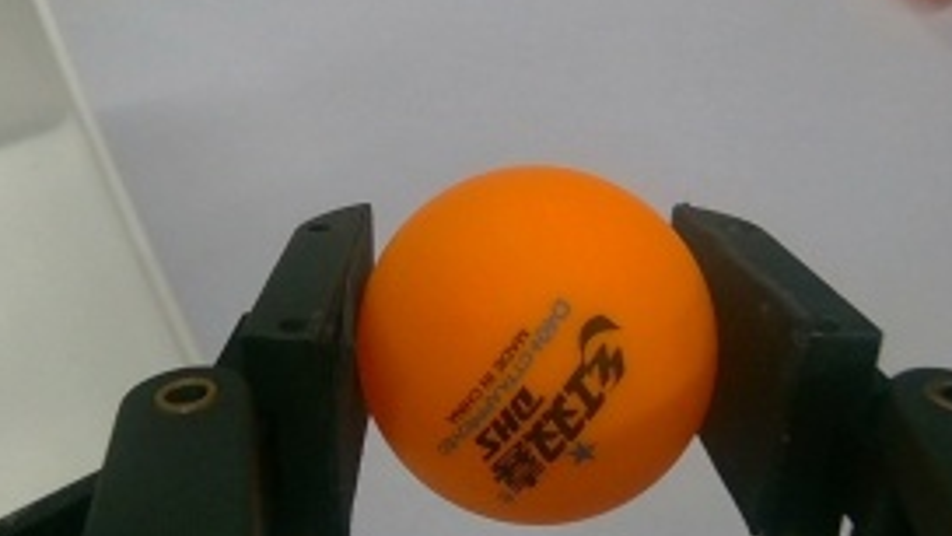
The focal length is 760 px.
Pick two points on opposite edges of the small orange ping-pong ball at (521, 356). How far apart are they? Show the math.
True size ≈ 4.1 cm
Opposite edges: (396, 454), (673, 239)
Size in the image = √((673 - 396)² + (454 - 239)²) = 351 px
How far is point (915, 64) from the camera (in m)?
0.35
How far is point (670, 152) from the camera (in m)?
0.31
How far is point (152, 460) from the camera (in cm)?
6.4
